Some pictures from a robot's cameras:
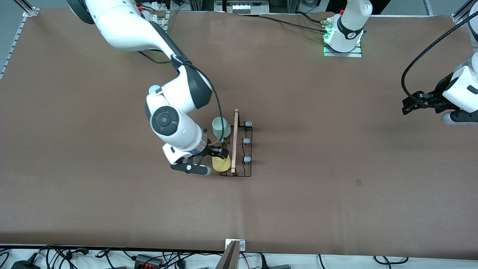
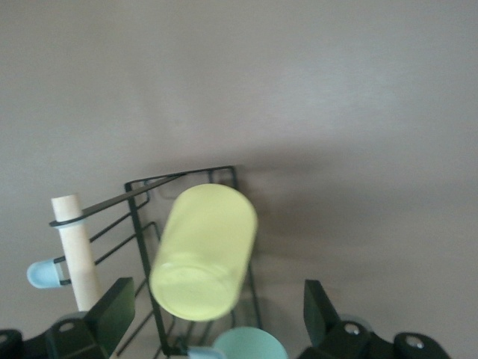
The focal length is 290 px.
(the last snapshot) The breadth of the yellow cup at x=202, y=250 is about 66 mm.
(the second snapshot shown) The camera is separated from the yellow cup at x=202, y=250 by 189 mm.
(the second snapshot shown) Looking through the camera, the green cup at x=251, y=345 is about 246 mm away.
